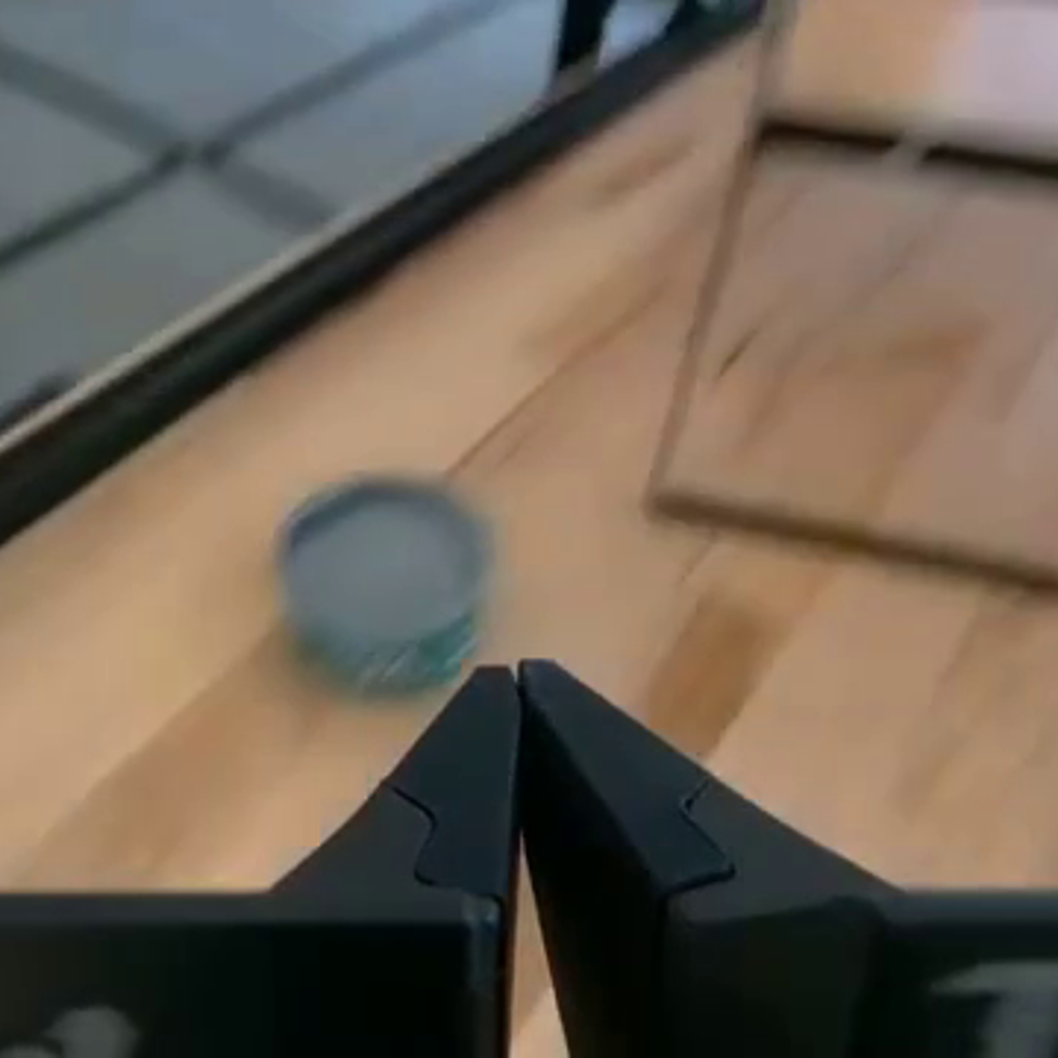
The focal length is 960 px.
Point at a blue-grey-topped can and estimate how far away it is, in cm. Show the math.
Position in the image: (386, 545)
Edges: (384, 477), (384, 692)
Size in the image = 692 - 477 = 215 px
True size ≈ 6.7 cm
Depth = focal length · true size / size in the image = 960 · 6.7 / 215 = 29.9 cm
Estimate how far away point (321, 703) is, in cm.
29.0
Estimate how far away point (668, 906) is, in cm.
5.8
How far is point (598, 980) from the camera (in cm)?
7.4
